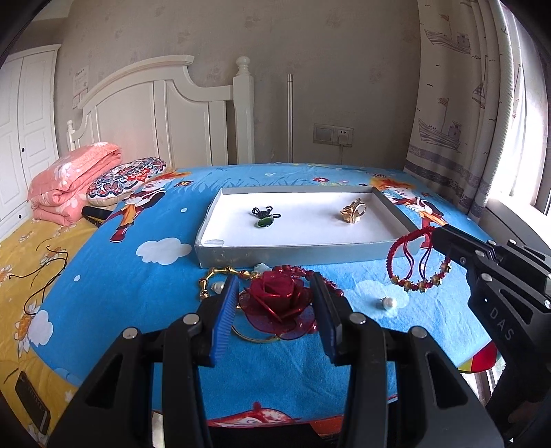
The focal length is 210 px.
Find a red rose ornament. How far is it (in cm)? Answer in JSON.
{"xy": [277, 303], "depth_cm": 9.9}
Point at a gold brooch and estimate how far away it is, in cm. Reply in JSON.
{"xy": [351, 211], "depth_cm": 30.7}
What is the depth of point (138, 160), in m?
0.77
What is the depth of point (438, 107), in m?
0.44
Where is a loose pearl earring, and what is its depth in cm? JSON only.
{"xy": [389, 303], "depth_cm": 17.8}
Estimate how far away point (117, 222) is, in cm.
33.1
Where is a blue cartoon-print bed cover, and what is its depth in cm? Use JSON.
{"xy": [310, 362], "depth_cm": 14.4}
